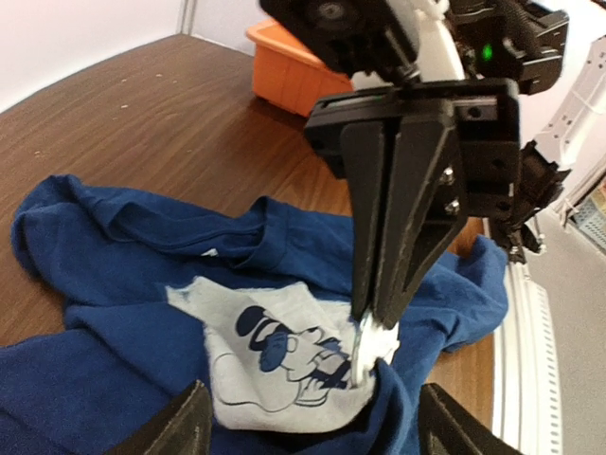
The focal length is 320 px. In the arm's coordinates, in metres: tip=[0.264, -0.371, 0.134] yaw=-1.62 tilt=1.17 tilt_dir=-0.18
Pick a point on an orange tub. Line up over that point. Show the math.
Orange tub: pixel (279, 66)
Going straight down, the gripper lands at: (256, 436)
Offset right in the picture: about -0.035 m, after correcting for the viewing angle (in raw pixels, the point is right of the landing spot)
Offset up in the picture: about 0.411 m
Picture right, in the arm's axes = (cos(yaw), sin(yaw)) = (cos(-1.62), sin(-1.62)) = (-0.049, -0.999)
Picture up, in the arm's axes = (-sin(yaw), cos(yaw)) = (0.999, -0.049)
Move = offset right * picture right + offset up * picture up = -0.035 * (-0.049, -0.999) + 0.411 * (0.999, -0.049) = (0.412, 0.015) m
Goal = tip + move = (0.264, -0.371) + (0.412, 0.015) = (0.676, -0.356) m
Distance to move = sqrt(0.412^2 + 0.015^2) = 0.412 m
Lined up before moving (within 0.02 m)? 0.412 >= 0.02, so no
